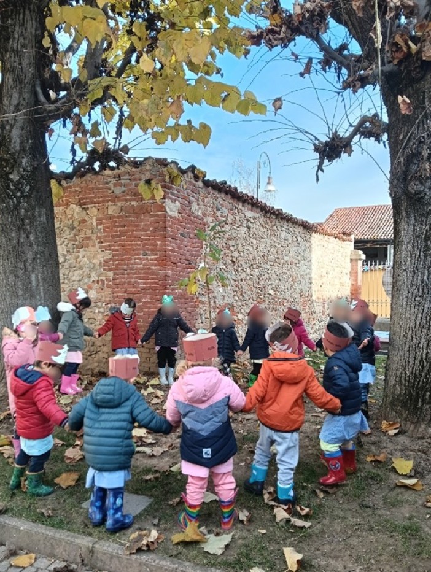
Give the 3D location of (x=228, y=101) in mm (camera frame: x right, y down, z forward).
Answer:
(125, -1826, 4559)

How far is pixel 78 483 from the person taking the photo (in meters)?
4.13

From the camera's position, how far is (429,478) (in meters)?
4.04

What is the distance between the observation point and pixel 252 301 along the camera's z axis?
1085 cm

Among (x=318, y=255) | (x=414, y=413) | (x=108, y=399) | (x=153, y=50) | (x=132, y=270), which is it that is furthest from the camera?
(x=318, y=255)

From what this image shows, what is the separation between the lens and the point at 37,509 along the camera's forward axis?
12.1 feet

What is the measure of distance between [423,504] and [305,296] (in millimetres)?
10475

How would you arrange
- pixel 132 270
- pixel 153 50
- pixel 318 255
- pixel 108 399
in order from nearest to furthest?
pixel 108 399
pixel 153 50
pixel 132 270
pixel 318 255

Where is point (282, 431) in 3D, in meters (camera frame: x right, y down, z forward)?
(0.53, 1.15, 3.63)

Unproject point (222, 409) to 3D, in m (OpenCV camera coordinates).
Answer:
(0.05, 0.89, 3.33)

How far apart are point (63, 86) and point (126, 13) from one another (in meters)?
1.36

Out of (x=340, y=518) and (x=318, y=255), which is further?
(x=318, y=255)

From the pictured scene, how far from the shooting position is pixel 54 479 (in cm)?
423

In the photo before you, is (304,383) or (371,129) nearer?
(304,383)

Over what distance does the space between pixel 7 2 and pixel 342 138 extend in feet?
14.5

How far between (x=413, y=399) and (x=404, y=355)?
0.45m

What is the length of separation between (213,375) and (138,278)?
476 cm

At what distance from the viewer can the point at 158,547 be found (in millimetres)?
3146

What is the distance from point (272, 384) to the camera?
370 cm

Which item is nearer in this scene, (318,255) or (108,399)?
(108,399)

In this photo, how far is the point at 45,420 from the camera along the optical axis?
3.80 meters

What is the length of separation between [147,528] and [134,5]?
6074 mm

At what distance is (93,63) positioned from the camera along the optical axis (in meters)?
6.21
